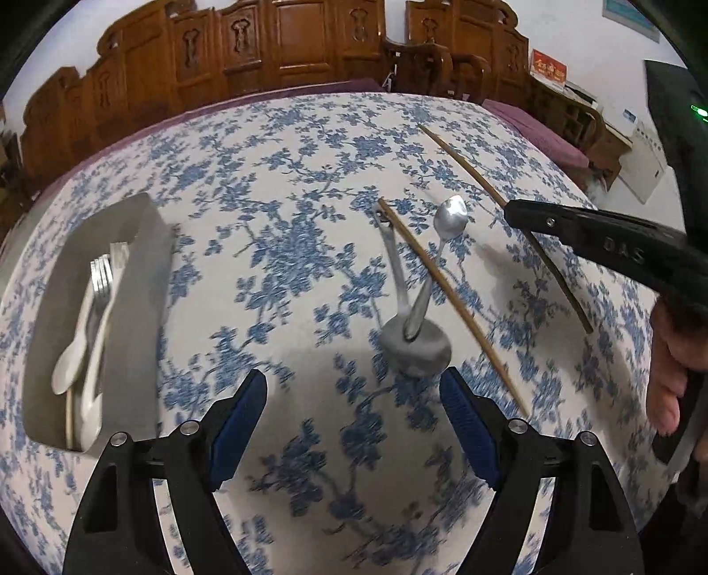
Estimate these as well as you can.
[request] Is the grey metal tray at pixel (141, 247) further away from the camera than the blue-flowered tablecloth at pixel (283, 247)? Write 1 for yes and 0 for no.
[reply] 0
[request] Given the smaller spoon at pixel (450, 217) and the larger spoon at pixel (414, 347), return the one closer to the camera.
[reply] The larger spoon.
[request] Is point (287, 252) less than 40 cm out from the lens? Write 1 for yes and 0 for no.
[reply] 1
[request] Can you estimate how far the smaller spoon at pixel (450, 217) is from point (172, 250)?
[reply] 24.5 cm.
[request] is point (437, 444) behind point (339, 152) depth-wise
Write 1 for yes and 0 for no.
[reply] 0
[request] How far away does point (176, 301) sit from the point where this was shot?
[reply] 17.7 cm.
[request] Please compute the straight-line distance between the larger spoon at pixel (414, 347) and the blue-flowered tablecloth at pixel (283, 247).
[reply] 12.4 cm.
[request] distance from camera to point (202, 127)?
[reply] 36.4 cm.
